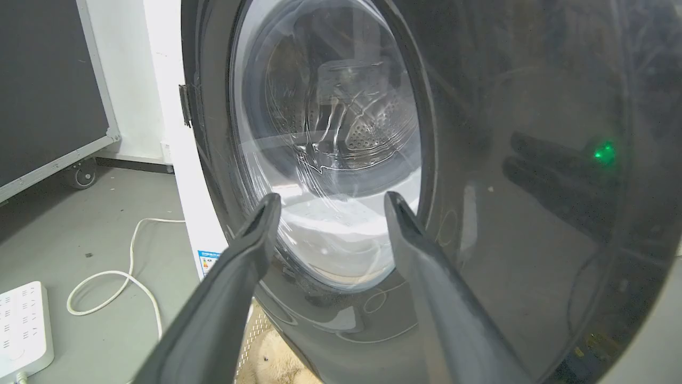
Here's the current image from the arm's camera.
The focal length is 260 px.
Is the spot at (53, 177) or is the spot at (212, 235) the farther one from the camera?
the spot at (53, 177)
Work out how far the spot at (167, 78) is from the spot at (53, 177).
approx. 1.019 m
closer to camera: the spot at (102, 81) or the spot at (167, 78)?
the spot at (167, 78)
The spot at (64, 311) is how far from the camera?
approx. 0.562 m
